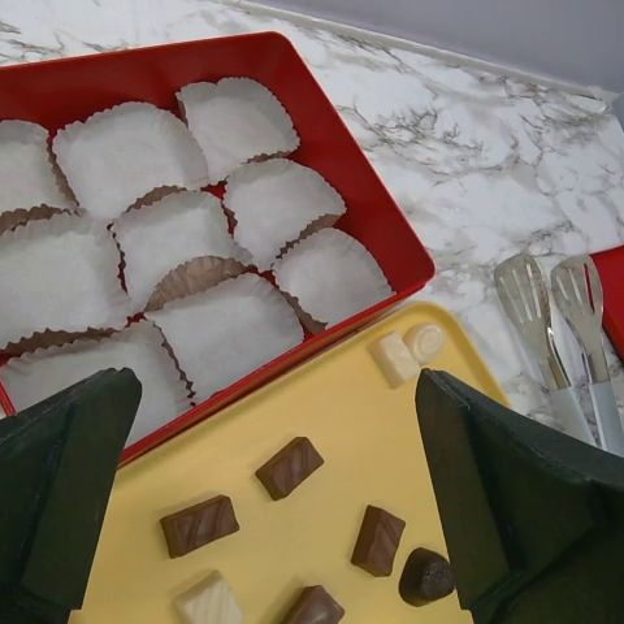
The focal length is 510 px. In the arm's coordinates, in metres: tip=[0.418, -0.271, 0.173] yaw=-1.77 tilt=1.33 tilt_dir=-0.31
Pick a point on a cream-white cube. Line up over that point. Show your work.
Cream-white cube: pixel (208, 603)
Where the gripper would land: (166, 459)
Error right in the picture ~ 0.025 m
Error up in the picture ~ -0.068 m
Picture right, in the arm's axes = (cos(yaw), sin(yaw)) = (cos(-1.77), sin(-1.77)) = (-0.198, -0.980)
Picture up, in the arm's axes = (-sin(yaw), cos(yaw)) = (0.980, -0.198)
Move = error right * picture right + error up * picture up = 0.025 * (-0.198, -0.980) + (-0.068) * (0.980, -0.198) = (-0.072, -0.011) m
New position = tip + move = (0.418, -0.271) + (-0.072, -0.011) = (0.346, -0.282) m
Length of the move = sqrt((-0.072)**2 + (-0.011)**2) = 0.073 m
Lined up already (within 0.02 m)? 0.073 >= 0.02, so no
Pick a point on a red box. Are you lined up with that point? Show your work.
Red box: pixel (52, 94)
Where the gripper would land: (166, 459)
Error right in the picture ~ -0.093 m
Error up in the picture ~ 0.188 m
Picture right, in the arm's axes = (cos(yaw), sin(yaw)) = (cos(-1.77), sin(-1.77)) = (-0.198, -0.980)
Picture up, in the arm's axes = (-sin(yaw), cos(yaw)) = (0.980, -0.198)
Move = error right * picture right + error up * picture up = -0.093 * (-0.198, -0.980) + 0.188 * (0.980, -0.198) = (0.203, 0.054) m
New position = tip + move = (0.418, -0.271) + (0.203, 0.054) = (0.621, -0.217) m
Length of the move = sqrt(0.203**2 + 0.054**2) = 0.210 m
Lined up (within 0.02 m)? 0.210 >= 0.02, so no
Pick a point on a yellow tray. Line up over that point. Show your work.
Yellow tray: pixel (293, 542)
Where the gripper would land: (166, 459)
Error right in the picture ~ 0.076 m
Error up in the picture ~ -0.040 m
Picture right, in the arm's axes = (cos(yaw), sin(yaw)) = (cos(-1.77), sin(-1.77)) = (-0.198, -0.980)
Picture up, in the arm's axes = (-sin(yaw), cos(yaw)) = (0.980, -0.198)
Move = error right * picture right + error up * picture up = 0.076 * (-0.198, -0.980) + (-0.040) * (0.980, -0.198) = (-0.054, -0.067) m
New position = tip + move = (0.418, -0.271) + (-0.054, -0.067) = (0.364, -0.338) m
Length of the move = sqrt((-0.054)**2 + (-0.067)**2) = 0.086 m
Lined up already (within 0.02 m)? 0.086 >= 0.02, so no
